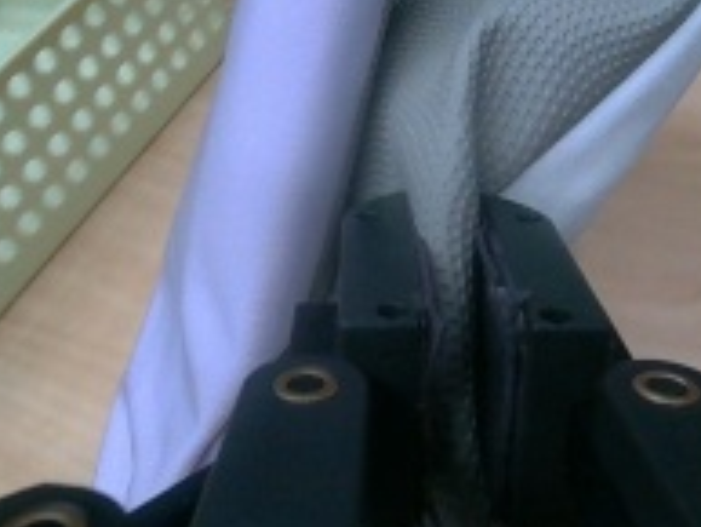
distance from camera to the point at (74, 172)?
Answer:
330 millimetres
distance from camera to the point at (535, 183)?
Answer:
120 millimetres
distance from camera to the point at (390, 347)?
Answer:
78 millimetres
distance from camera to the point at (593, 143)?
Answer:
119 millimetres
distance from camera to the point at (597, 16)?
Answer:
106 millimetres
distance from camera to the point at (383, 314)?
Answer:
81 millimetres
